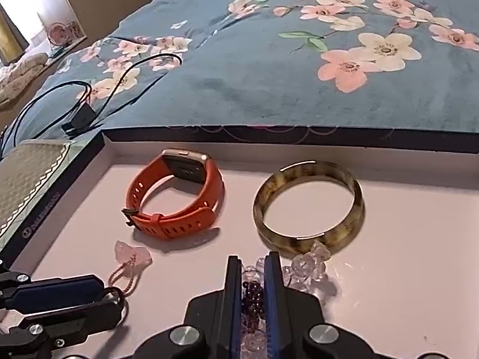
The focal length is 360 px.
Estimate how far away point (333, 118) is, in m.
0.375
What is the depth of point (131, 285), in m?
0.201
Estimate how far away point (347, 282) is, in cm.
16.4
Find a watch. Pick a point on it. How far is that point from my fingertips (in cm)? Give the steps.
Where the fingertips would meet: at (252, 277), depth ~ 12.9 cm
Watch: at (187, 165), depth ~ 23.8 cm
Forward = object depth - fingertip depth = 23.8 - 12.9 = 10.9 cm
Right of the fingertips ~ -4.2 cm
Down from the fingertips ~ -4.5 cm
Total distance = sqrt(forward**2 + right**2 + down**2) = sqrt(10.9**2 + (-4.2)**2 + (-4.5)**2) = 12.5 cm
